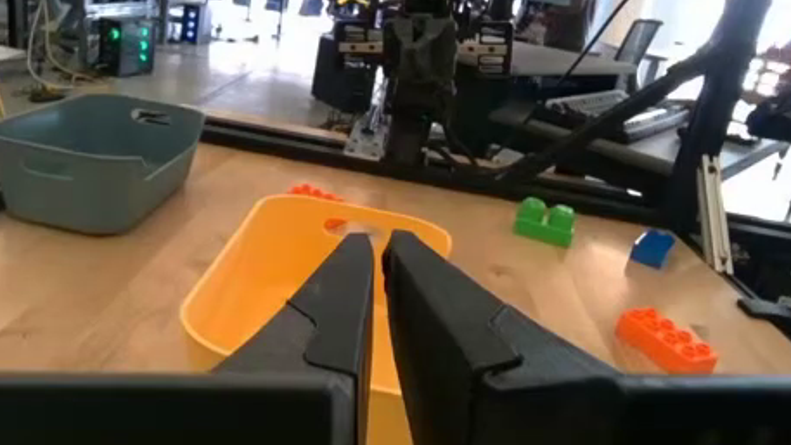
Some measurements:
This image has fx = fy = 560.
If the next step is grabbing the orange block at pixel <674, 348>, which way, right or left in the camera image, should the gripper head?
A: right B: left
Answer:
A
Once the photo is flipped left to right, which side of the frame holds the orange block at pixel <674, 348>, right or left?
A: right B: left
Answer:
B
